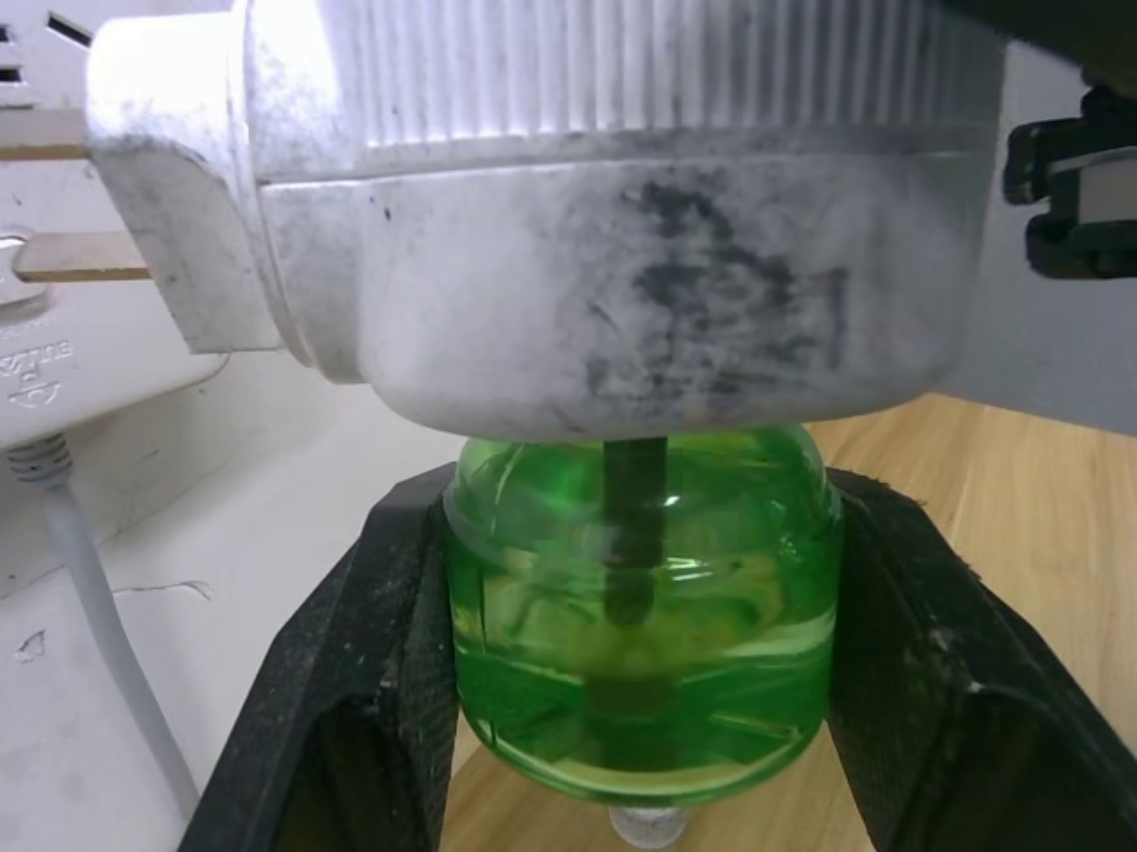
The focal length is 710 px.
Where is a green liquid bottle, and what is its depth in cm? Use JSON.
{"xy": [645, 584], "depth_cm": 6.5}
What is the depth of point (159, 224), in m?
0.057
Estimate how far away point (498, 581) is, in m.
0.068
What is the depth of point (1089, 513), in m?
0.426
